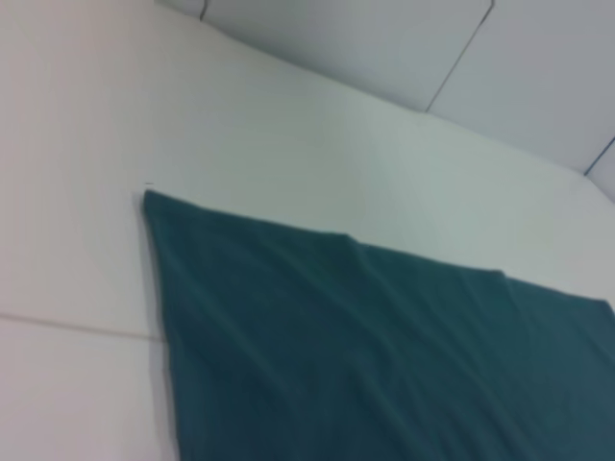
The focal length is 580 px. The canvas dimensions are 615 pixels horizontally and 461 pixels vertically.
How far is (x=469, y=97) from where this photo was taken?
942 mm

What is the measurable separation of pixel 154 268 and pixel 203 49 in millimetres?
428

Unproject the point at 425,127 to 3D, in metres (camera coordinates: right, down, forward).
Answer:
(0.187, -0.162, 0.887)

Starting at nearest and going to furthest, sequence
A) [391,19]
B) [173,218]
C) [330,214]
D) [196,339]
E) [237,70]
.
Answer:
[196,339] < [173,218] < [330,214] < [237,70] < [391,19]

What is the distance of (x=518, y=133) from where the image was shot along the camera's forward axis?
39.76 inches

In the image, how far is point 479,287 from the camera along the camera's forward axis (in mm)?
554

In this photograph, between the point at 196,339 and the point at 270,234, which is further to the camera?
the point at 270,234

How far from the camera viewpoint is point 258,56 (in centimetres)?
79.5

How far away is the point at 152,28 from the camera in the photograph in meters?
0.701

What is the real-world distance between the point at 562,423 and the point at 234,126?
39.6cm

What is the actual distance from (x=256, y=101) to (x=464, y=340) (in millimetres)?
362

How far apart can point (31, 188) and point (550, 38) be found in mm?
814

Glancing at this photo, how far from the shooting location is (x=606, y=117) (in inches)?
40.65

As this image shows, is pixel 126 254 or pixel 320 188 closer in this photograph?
pixel 126 254

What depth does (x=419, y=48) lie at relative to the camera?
0.869 meters

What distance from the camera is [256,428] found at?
314mm

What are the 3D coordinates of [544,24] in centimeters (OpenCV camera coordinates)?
(36.7, -31.8, 89.4)

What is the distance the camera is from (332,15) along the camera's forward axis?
2.666 feet

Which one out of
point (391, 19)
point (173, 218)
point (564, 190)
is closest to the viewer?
point (173, 218)

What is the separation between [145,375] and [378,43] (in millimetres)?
672

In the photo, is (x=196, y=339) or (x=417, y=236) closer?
(x=196, y=339)

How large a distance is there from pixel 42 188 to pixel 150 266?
0.091m

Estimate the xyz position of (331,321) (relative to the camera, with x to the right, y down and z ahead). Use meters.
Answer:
(0.021, 0.062, 0.413)
